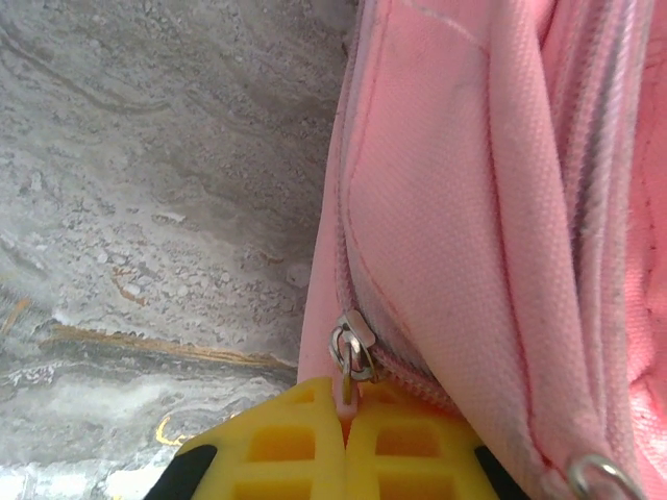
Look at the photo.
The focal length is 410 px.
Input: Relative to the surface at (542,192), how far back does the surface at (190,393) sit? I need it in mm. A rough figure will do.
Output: 89 mm
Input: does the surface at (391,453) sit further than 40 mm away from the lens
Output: yes
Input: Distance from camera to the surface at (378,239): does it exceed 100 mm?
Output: no
